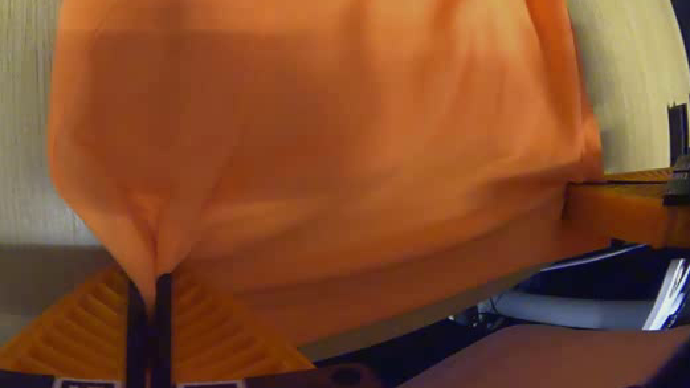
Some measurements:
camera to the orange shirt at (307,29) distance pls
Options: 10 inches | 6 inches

6 inches

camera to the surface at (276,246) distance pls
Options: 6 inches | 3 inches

6 inches

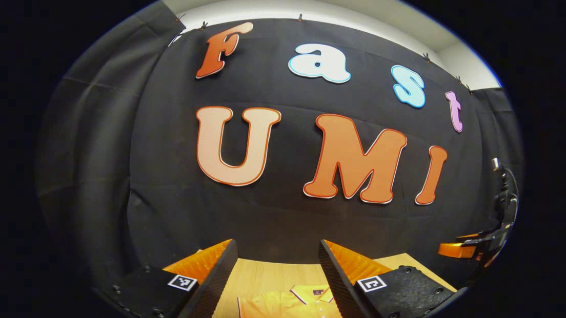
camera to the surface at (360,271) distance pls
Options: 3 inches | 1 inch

3 inches

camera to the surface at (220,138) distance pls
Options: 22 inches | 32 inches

22 inches

